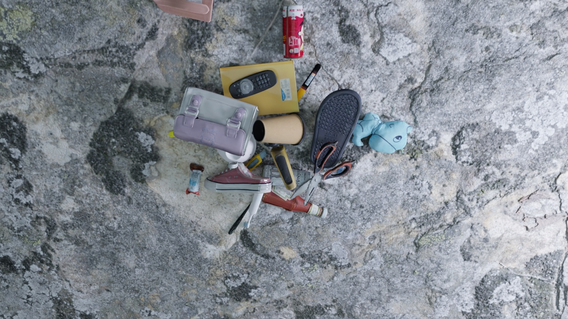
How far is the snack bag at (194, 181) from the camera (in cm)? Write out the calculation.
Edges: (197, 164), (193, 193)
True span parallel to the image plane ≈ 9.1 cm
Span in pixels = √((197 - 193)² + (193 - 164)²) = 29 px
Focal length ≈ 410 px
Depth = focal length · true span / span in pixels = 410 · 9.1 / 29 = 128.7 cm
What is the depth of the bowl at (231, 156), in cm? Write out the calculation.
Edges: (222, 157), (256, 142)
True span parallel to the image plane ≈ 10.8 cm
Span in pixels = √((256 - 222)² + (157 - 142)²) = 37 px
Depth = focal length · true span / span in pixels = 410 · 10.8 / 37 = 119.7 cm
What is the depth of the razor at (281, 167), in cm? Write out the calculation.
Edges: (276, 146), (291, 189)
True span parallel to the image plane ≈ 13.1 cm
Span in pixels = √((291 - 276)² + (189 - 146)²) = 46 px
Depth = focal length · true span / span in pixels = 410 · 13.1 / 46 = 116.8 cm
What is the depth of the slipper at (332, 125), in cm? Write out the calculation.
Edges: (349, 89), (313, 172)
True span parallel to the image plane ≈ 25.5 cm
Span in pixels = √((349 - 313)² + (172 - 89)²) = 90 px
Depth = focal length · true span / span in pixels = 410 · 25.5 / 90 = 116.2 cm
